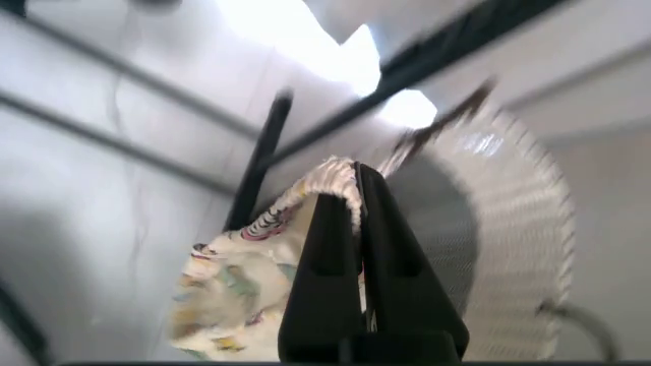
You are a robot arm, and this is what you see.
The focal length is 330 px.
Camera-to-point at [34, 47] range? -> 556 millimeters
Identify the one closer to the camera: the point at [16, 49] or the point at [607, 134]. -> the point at [16, 49]
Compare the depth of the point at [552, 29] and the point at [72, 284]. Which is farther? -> the point at [552, 29]
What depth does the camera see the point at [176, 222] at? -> 632 millimeters
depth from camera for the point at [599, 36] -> 627 millimeters
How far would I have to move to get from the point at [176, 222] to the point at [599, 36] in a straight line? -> 890 millimeters
